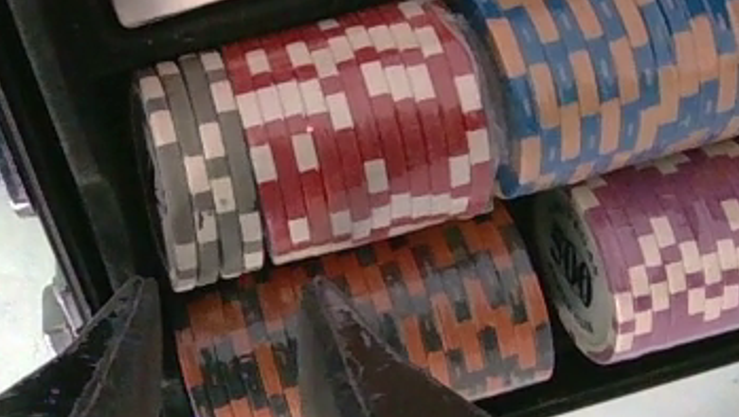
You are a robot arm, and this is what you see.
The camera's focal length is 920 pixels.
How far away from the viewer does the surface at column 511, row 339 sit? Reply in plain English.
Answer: The z-distance from the camera to the surface at column 511, row 339 is 17.2 centimetres.
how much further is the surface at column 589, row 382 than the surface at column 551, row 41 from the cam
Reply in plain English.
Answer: Measured from the camera, the surface at column 589, row 382 sits behind the surface at column 551, row 41 by 5.2 centimetres.
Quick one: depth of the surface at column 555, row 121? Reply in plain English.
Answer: Along the camera's viewing axis, the surface at column 555, row 121 is 15.1 centimetres out.
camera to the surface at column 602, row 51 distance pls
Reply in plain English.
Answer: Seen from the camera, the surface at column 602, row 51 lies at a depth of 14.9 centimetres.
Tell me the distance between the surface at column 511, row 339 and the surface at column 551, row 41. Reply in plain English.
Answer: Going straight from the surface at column 511, row 339 to the surface at column 551, row 41 covers 5.6 centimetres.
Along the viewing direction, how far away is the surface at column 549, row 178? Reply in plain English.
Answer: The depth of the surface at column 549, row 178 is 15.9 centimetres.
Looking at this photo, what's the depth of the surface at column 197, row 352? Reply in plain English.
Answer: The estimated depth of the surface at column 197, row 352 from the camera is 16.3 centimetres.
